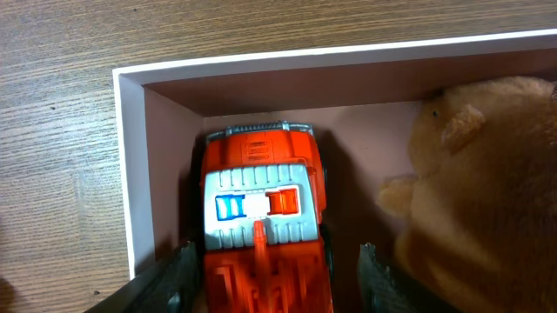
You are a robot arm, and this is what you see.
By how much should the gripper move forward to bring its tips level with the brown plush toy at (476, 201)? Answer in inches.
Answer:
Still 0.7 inches.
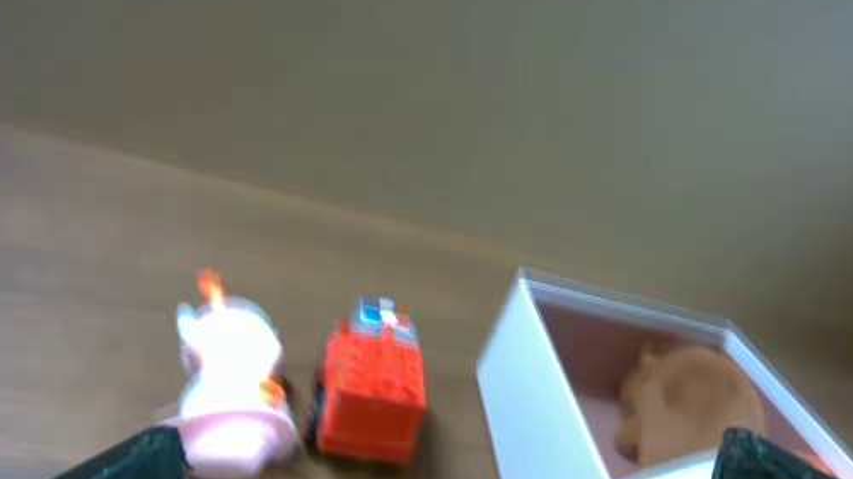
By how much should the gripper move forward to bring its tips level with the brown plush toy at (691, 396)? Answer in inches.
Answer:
Still 8.9 inches.
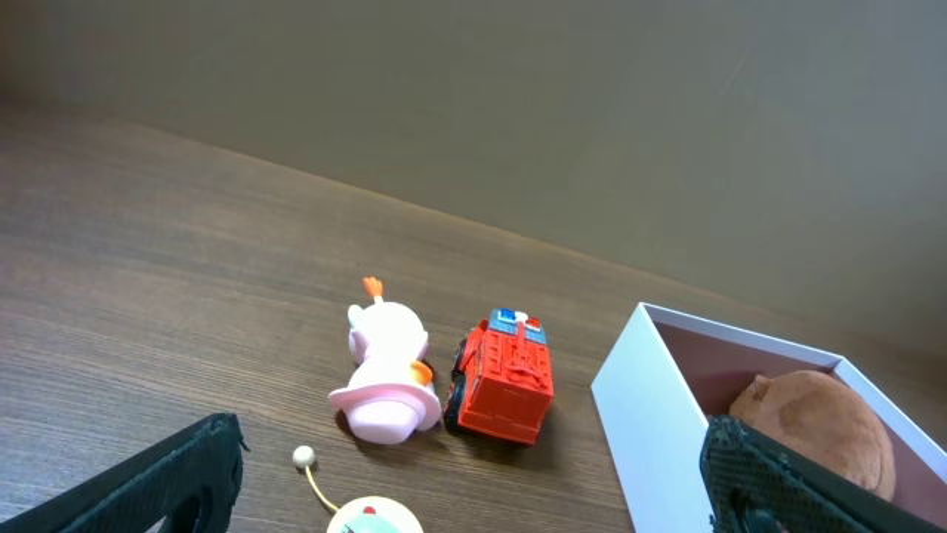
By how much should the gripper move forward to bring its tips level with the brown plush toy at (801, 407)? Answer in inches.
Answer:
Still 7.7 inches.
